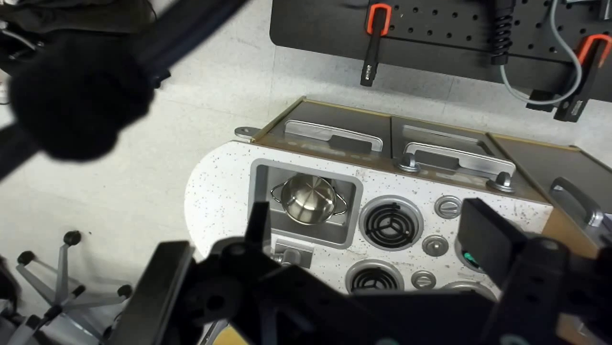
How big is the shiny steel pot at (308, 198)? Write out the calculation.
Physical span ≈ 13.3 cm
Edges: (291, 177), (325, 221)
Span in the image = √((325 − 291)² + (221 − 177)²) = 56 px
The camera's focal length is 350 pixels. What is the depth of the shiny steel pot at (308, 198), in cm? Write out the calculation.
Depth = focal length × physical span / span in the image = 350 × 13.3 / 56 = 83.1 cm
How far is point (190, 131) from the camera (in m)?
1.397
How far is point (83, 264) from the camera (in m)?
1.891
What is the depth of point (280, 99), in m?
1.274
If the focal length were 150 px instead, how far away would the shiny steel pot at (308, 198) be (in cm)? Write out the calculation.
Depth = focal length × physical span / span in the image = 150 × 13.3 / 56 = 35.6 cm
